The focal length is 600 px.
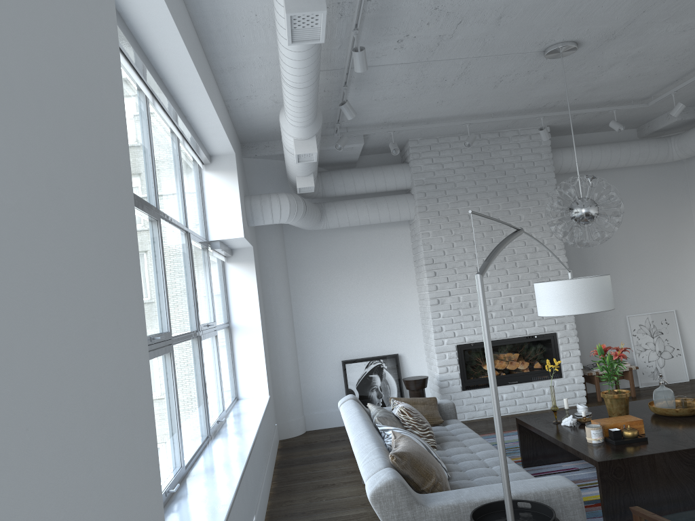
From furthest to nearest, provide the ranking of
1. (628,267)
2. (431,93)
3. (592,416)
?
(628,267) → (431,93) → (592,416)

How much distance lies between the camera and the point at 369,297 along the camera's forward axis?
729cm

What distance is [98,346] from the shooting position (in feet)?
4.45

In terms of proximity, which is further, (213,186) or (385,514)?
(213,186)

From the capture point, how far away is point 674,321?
7509mm

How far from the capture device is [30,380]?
1.01m

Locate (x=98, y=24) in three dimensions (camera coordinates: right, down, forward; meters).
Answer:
(-0.68, -0.64, 1.64)

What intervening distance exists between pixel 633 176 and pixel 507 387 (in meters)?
3.23

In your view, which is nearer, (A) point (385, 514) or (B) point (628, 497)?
(A) point (385, 514)

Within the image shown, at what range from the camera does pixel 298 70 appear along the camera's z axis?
3200mm

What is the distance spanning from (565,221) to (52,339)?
3.94 metres

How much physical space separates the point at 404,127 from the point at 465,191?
3.92 ft

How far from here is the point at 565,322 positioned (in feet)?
22.4

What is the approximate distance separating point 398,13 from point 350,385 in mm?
4530

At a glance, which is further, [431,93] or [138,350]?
[431,93]

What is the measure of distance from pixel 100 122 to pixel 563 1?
331 cm

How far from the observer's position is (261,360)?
6.28 m

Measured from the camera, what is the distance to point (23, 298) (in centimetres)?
102

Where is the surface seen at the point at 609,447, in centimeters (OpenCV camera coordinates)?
(162, 116, 372)

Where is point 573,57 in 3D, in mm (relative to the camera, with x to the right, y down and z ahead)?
(1829, -1642, 4863)

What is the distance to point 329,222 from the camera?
22.6 ft

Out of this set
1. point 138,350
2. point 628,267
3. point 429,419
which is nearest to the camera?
point 138,350

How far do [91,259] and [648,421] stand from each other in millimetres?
4072
